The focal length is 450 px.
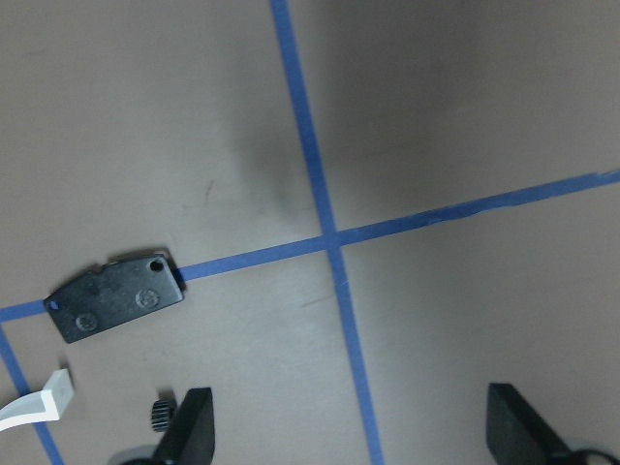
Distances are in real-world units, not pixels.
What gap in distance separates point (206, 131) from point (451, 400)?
0.861 ft

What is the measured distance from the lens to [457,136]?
28.3cm

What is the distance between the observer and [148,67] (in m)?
0.27

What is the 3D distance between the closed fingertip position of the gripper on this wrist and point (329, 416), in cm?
19.7

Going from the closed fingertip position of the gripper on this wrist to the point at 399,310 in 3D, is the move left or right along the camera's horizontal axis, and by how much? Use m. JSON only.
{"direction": "right", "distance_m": 0.048}

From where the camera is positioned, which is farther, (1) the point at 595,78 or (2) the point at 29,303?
(2) the point at 29,303

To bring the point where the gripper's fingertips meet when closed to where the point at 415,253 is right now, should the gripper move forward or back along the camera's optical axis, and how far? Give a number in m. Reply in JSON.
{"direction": "forward", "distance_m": 0.144}

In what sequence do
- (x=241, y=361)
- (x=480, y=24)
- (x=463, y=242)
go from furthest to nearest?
(x=241, y=361) → (x=463, y=242) → (x=480, y=24)

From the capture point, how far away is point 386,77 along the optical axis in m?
0.27

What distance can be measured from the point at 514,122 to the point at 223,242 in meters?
0.20

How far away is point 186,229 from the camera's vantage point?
297mm

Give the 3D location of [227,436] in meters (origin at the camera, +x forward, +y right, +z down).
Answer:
(0.344, -0.067, 0.157)

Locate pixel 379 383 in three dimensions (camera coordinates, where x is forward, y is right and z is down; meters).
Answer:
(0.333, 0.048, 0.112)

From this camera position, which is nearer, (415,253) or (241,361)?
(415,253)

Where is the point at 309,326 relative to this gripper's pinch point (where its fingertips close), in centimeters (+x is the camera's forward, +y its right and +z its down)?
(15.8, -1.5, 0.9)

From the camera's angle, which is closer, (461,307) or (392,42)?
(392,42)

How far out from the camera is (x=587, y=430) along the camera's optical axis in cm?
35.0

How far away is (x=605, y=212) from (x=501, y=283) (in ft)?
0.27

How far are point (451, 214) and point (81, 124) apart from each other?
9.53 inches

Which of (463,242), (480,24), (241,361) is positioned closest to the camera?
(480,24)

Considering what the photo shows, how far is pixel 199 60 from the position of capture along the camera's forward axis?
26.8 cm

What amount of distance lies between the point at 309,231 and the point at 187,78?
4.76 inches

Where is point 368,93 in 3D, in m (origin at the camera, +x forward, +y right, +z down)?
(0.275, 0.033, -0.085)

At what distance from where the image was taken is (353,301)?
314 mm

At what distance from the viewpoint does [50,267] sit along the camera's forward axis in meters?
0.30

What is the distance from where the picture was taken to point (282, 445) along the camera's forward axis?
347mm

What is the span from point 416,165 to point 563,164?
0.10 meters
